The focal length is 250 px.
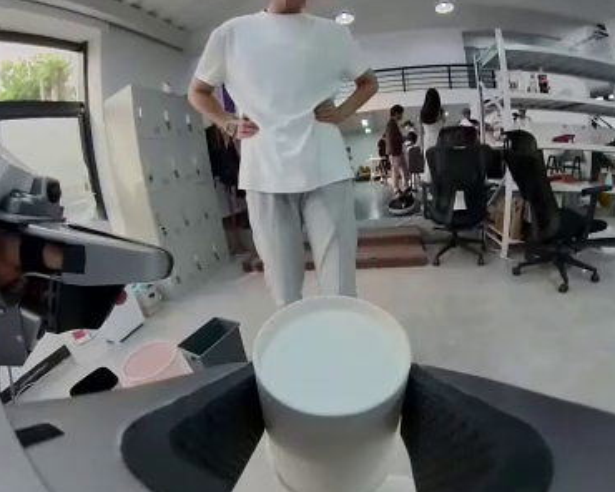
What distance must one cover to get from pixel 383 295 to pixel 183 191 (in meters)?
1.98

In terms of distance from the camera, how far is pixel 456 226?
1.88m

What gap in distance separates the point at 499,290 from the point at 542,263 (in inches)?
21.03

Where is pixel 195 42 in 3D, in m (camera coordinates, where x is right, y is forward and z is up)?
(-1.451, 2.506, 2.499)

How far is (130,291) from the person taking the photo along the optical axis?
69.97 inches

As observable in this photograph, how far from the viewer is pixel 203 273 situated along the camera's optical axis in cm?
246.7

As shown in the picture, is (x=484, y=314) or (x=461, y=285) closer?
(x=484, y=314)

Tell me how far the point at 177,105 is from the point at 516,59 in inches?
124.20

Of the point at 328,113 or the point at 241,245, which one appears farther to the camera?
the point at 241,245

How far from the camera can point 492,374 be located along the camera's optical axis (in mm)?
873

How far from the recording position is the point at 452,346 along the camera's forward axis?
43.58 inches

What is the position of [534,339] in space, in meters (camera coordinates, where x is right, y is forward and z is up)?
(1.168, 0.959, -0.502)

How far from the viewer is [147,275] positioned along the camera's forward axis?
0.563 ft

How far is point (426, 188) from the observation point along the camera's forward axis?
7.287ft

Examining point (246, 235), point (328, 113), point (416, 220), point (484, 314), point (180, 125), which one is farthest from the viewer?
point (246, 235)

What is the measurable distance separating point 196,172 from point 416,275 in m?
2.28

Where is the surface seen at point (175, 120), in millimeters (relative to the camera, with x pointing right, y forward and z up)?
(-1248, 2085, 1153)

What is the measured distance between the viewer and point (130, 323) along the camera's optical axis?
68.03 inches

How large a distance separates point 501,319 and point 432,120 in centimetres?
291.6

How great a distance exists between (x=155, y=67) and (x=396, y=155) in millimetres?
3633

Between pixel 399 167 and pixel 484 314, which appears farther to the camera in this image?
pixel 399 167

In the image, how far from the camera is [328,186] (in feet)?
2.50

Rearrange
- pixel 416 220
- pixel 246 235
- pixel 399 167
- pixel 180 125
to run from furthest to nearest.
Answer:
pixel 399 167 > pixel 246 235 > pixel 416 220 > pixel 180 125
